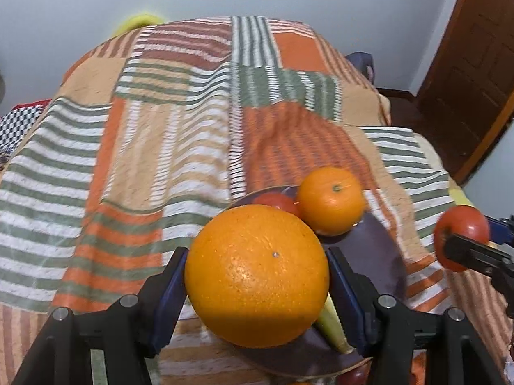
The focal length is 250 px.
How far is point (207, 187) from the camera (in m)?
0.25
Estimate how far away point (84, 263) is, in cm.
17.4
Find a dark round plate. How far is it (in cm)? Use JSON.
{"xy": [369, 248], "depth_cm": 23.5}
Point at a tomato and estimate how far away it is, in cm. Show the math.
Pixel: (273, 198)
Edges: (258, 195), (297, 207)
Size in pixels = √((297 − 258)² + (207 − 195)²) = 41 px
Physical size ≈ 3.7 cm
Distance from the camera = focal length × physical size ÷ size in pixels = 250 × 3.7 ÷ 41 = 22.6 cm
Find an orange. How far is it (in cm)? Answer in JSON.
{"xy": [257, 270], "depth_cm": 8.4}
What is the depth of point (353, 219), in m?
0.22
